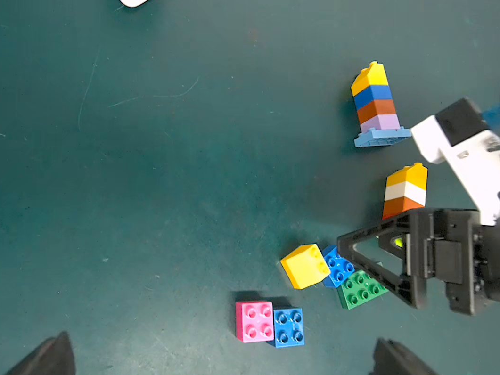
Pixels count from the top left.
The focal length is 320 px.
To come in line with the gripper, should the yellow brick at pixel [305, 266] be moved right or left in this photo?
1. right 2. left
2.
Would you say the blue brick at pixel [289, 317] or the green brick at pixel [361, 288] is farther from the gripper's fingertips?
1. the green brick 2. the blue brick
1.
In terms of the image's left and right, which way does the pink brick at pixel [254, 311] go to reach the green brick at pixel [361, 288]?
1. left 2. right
2.
